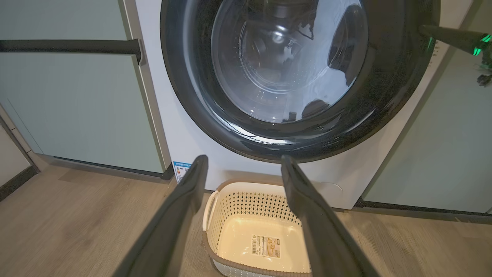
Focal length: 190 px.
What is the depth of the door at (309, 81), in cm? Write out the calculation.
Actual span ≈ 45.7 cm
Edges: (170, 81), (419, 81)
Span in the image = 419 - 170 = 249 px
Depth = focal length × actual span / span in the image = 190 × 45.7 / 249 = 34.9 cm
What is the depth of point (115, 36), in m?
0.386
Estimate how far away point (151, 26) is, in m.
0.368
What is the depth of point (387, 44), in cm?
29.9
